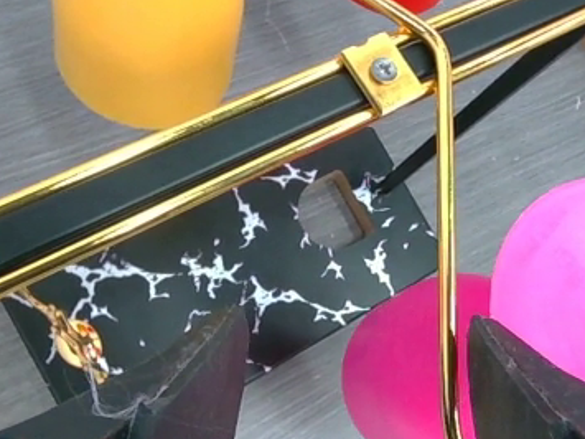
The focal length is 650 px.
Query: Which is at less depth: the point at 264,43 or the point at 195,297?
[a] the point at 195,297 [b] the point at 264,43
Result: [a]
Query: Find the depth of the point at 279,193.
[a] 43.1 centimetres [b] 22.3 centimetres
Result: [a]
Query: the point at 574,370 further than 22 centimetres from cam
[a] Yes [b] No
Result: [b]
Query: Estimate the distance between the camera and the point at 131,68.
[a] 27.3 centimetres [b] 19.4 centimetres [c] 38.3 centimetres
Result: [a]
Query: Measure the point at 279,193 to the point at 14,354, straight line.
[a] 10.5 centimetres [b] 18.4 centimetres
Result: [b]
